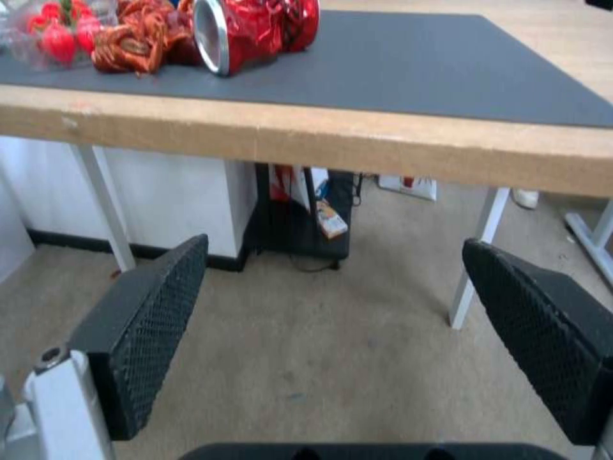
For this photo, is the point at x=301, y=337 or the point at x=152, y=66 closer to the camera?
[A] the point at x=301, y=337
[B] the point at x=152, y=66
[B]
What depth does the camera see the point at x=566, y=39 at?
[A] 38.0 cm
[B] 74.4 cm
[A]
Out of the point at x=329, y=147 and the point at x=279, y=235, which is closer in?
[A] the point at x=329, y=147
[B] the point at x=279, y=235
[A]
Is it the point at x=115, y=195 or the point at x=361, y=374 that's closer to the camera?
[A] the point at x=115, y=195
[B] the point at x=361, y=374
[B]
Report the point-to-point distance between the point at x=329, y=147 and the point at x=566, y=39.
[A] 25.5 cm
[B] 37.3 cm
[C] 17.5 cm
[B]
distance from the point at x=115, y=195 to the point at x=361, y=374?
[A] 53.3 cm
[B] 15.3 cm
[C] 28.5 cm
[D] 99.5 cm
[D]
